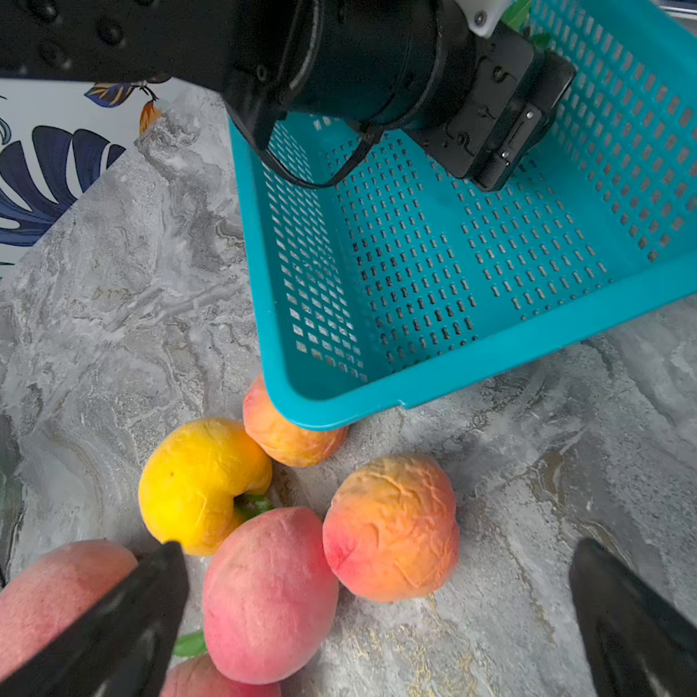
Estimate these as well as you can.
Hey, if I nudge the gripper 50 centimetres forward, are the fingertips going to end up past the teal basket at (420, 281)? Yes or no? Yes.
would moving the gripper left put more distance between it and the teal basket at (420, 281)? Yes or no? Yes.
